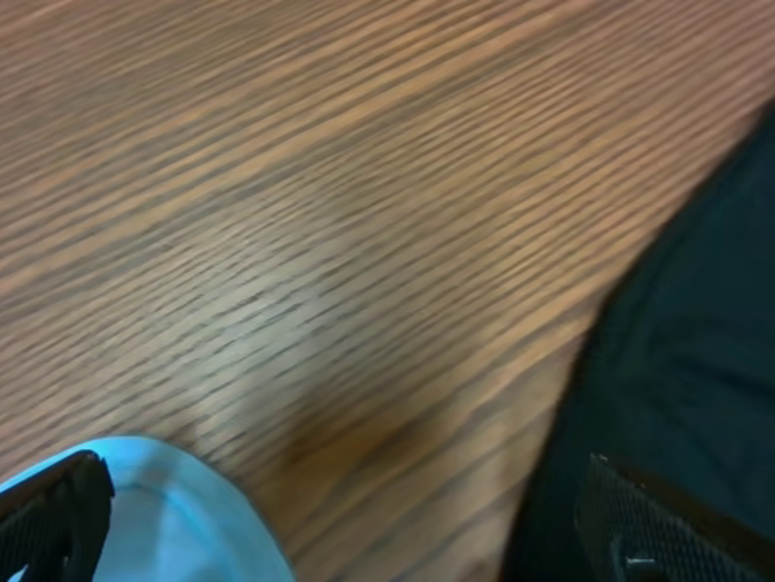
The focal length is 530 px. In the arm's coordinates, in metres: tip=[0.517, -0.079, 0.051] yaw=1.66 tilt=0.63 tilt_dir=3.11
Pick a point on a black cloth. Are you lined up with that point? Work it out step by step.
Black cloth: at (716, 395)
Spot straight below the gripper: (328, 449)
Offset right in the picture: about 0.117 m
Offset up in the picture: about 0.016 m
Picture right, in the arm's axes = (cos(yaw), sin(yaw)) = (cos(1.66), sin(1.66)) = (-0.089, 0.996)
Picture up, in the arm's axes = (-sin(yaw), cos(yaw)) = (-0.996, -0.089)
Move = offset right * picture right + offset up * picture up = 0.117 * (-0.089, 0.996) + 0.016 * (-0.996, -0.089) = (-0.026, 0.115) m
Goal = tip + move = (0.517, -0.079) + (-0.026, 0.115) = (0.491, 0.036) m
Distance to move = sqrt((-0.026)^2 + 0.115^2) = 0.118 m
Lined up (within 0.02 m)? 0.118 >= 0.02, so no
